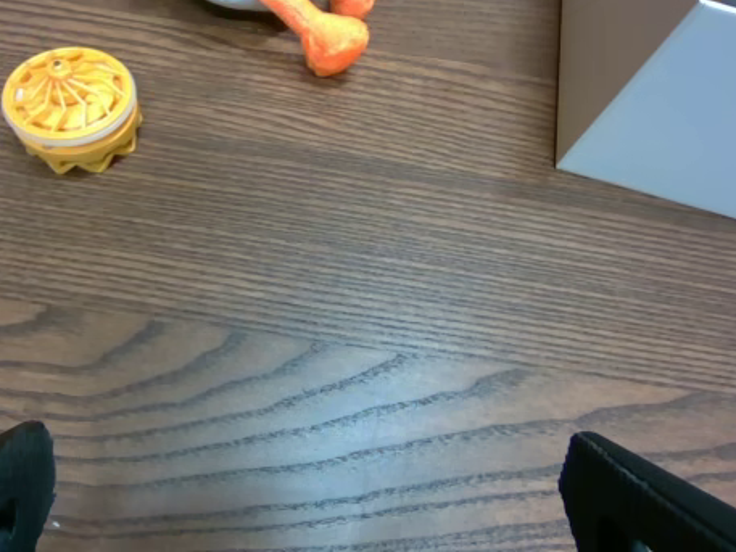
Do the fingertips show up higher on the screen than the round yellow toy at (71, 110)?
No.
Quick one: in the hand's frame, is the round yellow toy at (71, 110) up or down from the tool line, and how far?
The up/down move of the end effector in its own frame that lines it up with the round yellow toy at (71, 110) is 3.7 cm up.
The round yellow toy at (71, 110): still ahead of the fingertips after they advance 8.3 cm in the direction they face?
Yes
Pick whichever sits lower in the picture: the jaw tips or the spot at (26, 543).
In the picture, the spot at (26, 543) appears lower than the jaw tips.
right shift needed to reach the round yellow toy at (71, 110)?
No
